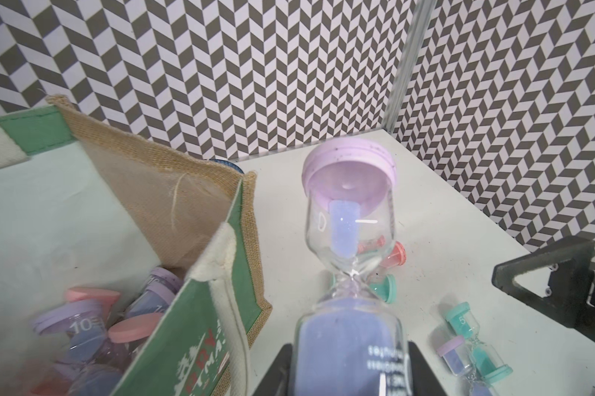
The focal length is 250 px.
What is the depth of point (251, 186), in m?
0.197
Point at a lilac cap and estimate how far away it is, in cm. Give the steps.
Position in the image: (458, 340)
Edges: (437, 353), (464, 337)
Size in the image = √((464 − 437)² + (353 − 337)²) = 31 px
True size ≈ 4.5 cm
Depth = focal length × true size ÷ size in the image = 250 × 4.5 ÷ 31 = 36.3 cm
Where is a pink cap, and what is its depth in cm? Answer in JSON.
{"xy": [76, 293], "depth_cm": 25.6}
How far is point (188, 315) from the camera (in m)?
0.146
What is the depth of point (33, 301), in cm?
24.0
